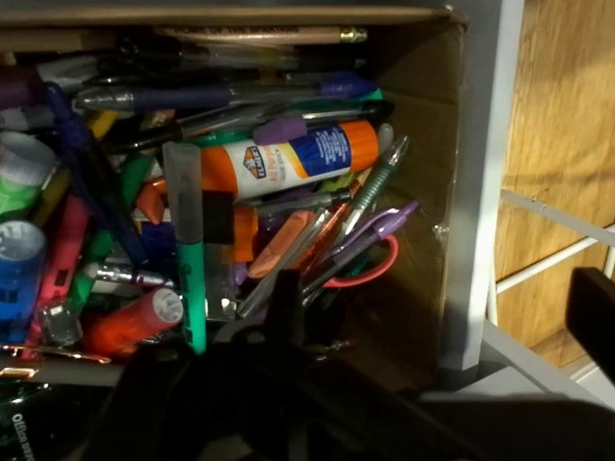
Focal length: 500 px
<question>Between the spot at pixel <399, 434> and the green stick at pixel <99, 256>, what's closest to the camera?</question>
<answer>the spot at pixel <399, 434></answer>
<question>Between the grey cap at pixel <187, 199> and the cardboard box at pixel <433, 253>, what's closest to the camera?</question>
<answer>the grey cap</answer>
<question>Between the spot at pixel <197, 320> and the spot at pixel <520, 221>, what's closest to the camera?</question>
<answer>the spot at pixel <197, 320></answer>
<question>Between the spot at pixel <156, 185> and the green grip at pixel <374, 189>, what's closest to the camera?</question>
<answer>the spot at pixel <156, 185></answer>
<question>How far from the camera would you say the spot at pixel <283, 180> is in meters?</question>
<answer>0.233 metres.</answer>
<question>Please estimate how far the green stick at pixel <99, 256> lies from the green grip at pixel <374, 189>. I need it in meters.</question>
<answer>Just about 0.133 metres.</answer>
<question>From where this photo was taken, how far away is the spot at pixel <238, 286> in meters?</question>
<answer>Its depth is about 0.242 metres.</answer>
